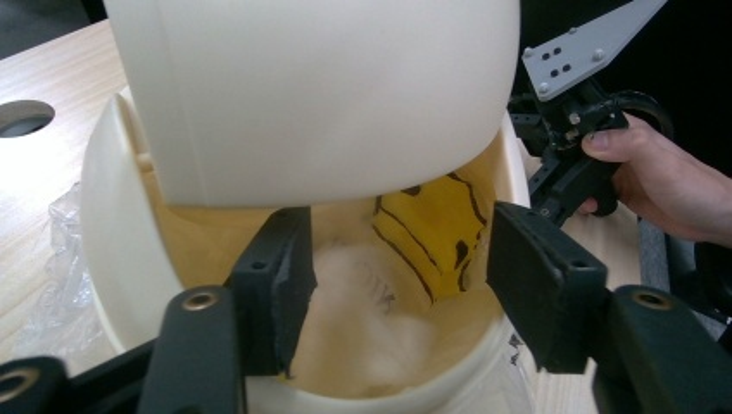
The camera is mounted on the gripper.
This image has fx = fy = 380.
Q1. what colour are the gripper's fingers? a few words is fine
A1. black or dark grey

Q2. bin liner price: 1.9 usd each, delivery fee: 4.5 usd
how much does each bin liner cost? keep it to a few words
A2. 1.9 usd

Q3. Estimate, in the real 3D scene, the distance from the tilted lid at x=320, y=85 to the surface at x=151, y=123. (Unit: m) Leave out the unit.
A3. 0.028

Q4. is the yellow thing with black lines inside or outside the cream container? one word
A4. inside

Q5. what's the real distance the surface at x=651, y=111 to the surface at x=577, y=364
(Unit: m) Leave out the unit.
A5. 0.255

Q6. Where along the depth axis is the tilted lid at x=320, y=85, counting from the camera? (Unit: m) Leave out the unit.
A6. 0.065

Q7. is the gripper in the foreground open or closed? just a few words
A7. it's open

